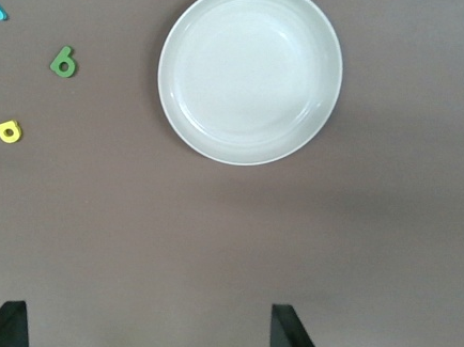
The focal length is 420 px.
### How far ahead along the tool axis is the plate at (x=249, y=65) from the TCP?
(A) 77.9 cm
(B) 122.7 cm
(C) 49.4 cm
(D) 31.3 cm
D

### Relative to the gripper's current aim, how far over and up or down is the plate at (x=249, y=65)?
(A) right 9.1 cm, up 13.3 cm
(B) left 9.1 cm, up 13.3 cm
(C) left 9.1 cm, down 13.3 cm
(D) right 9.1 cm, down 13.3 cm
A

